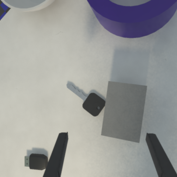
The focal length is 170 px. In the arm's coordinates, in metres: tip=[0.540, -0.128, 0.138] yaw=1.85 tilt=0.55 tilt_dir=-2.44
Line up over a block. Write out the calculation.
Block: pixel (124, 111)
Going straight down, the gripper lands at: (114, 126)
Gap right in the picture: about 0.010 m
Gap up in the picture: about 0.017 m
Picture right, in the arm's axes = (cos(yaw), sin(yaw)) = (cos(1.85), sin(1.85)) = (-0.276, 0.961)
Picture up, in the arm's axes = (-sin(yaw), cos(yaw)) = (-0.961, -0.276)
Move = gap right * picture right + gap up * picture up = 0.010 * (-0.276, 0.961) + 0.017 * (-0.961, -0.276) = (-0.019, 0.005) m
Target = tip + move = (0.540, -0.128) + (-0.019, 0.005) = (0.521, -0.123) m
Distance to move = sqrt((-0.019)^2 + 0.005^2) = 0.01965 m
Lined up to begin with (within 0.02 m)? 0.01965 < 0.02, so yes
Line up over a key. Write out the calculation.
Key: pixel (89, 101)
Going straight down, the gripper lands at: (114, 126)
Gap right in the picture: about -0.037 m
Gap up in the picture: about 0.024 m
Picture right, in the arm's axes = (cos(yaw), sin(yaw)) = (cos(1.85), sin(1.85)) = (-0.276, 0.961)
Picture up, in the arm's axes = (-sin(yaw), cos(yaw)) = (-0.961, -0.276)
Move = gap right * picture right + gap up * picture up = -0.037 * (-0.276, 0.961) + 0.024 * (-0.961, -0.276) = (-0.013, -0.042) m
Target = tip + move = (0.540, -0.128) + (-0.013, -0.042) = (0.527, -0.170) m
Distance to move = sqrt((-0.013)^2 + (-0.042)^2) = 0.044 m
Lined up to begin with (within 0.02 m)? 0.044 >= 0.02, so no
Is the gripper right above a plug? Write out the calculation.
Plug: pixel (36, 161)
Going straight down, the gripper lands at: (114, 126)
Gap right in the picture: about -0.109 m
Gap up in the picture: about -0.059 m
Picture right, in the arm's axes = (cos(yaw), sin(yaw)) = (cos(1.85), sin(1.85)) = (-0.276, 0.961)
Picture up, in the arm's axes = (-sin(yaw), cos(yaw)) = (-0.961, -0.276)
Move = gap right * picture right + gap up * picture up = -0.109 * (-0.276, 0.961) + (-0.059) * (-0.961, -0.276) = (0.087, -0.088) m
Target = tip + move = (0.540, -0.128) + (0.087, -0.088) = (0.627, -0.216) m
Distance to move = sqrt(0.087^2 + (-0.088)^2) = 0.124 m
Lined up (within 0.02 m)? 0.124 >= 0.02, so no
